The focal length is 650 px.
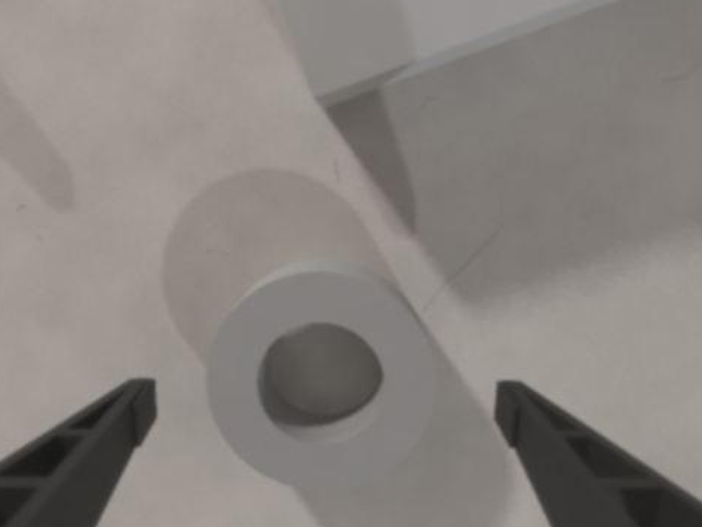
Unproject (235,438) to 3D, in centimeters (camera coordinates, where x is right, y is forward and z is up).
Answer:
(-2.9, 16.4, -4.5)

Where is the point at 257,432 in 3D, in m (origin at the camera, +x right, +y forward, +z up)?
(-0.024, 0.164, -0.043)

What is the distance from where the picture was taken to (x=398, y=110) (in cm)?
16.9

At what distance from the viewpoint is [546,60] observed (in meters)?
0.166

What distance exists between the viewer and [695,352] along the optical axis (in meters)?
0.178

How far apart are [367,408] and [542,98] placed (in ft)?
0.306

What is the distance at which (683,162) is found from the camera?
169 millimetres

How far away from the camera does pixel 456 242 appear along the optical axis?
0.571 ft

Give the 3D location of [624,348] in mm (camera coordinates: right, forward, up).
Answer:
(75, 178, -23)

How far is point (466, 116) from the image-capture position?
0.169m

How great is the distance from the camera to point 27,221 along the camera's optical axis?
0.175m

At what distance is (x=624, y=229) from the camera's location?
173 mm

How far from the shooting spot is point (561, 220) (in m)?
0.172
